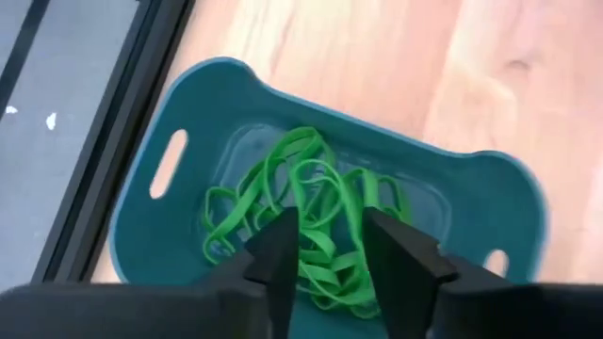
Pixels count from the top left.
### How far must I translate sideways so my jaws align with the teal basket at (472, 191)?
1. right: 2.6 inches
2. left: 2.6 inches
1

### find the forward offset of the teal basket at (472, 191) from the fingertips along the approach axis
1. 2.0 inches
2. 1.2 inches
2

